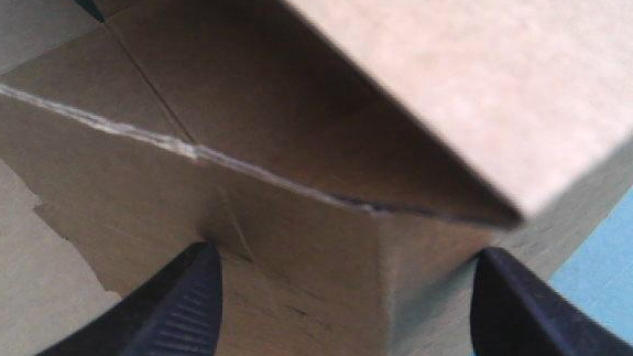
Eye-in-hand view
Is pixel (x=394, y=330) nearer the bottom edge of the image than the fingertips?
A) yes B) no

A) yes

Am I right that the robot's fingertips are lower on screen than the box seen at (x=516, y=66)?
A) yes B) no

A) yes

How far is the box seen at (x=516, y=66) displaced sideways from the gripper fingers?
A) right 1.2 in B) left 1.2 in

A) right 1.2 in

